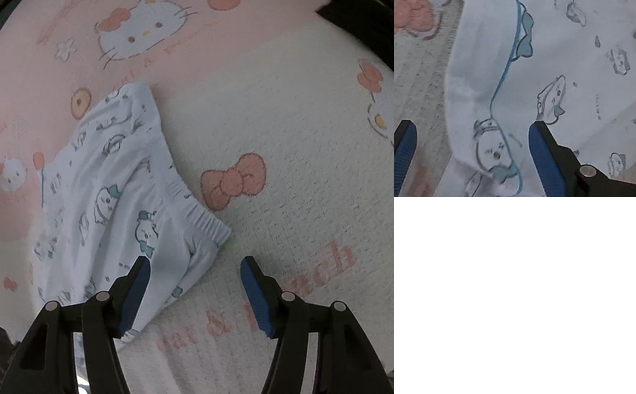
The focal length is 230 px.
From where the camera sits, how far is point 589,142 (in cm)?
22.9

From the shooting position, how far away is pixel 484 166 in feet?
0.44

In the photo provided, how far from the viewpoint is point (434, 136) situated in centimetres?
13.7

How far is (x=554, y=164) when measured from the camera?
0.09m

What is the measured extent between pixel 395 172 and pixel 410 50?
0.255 feet

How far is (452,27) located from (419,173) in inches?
3.85

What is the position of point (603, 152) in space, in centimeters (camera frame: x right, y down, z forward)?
(10.2, 6.4, 24.9)

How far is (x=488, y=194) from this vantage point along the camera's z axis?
0.493 ft

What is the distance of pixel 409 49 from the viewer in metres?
0.13

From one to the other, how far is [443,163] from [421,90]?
0.05 m

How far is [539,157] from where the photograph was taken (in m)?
0.11

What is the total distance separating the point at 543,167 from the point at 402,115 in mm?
84

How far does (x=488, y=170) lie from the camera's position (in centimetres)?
13.5

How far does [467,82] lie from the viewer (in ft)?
0.44

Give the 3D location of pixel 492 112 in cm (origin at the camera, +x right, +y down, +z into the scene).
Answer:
(-1.4, 0.9, 14.7)

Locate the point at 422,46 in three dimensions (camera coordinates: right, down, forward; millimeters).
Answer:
(-57, -31, 132)

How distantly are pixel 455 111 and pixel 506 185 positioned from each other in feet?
0.19
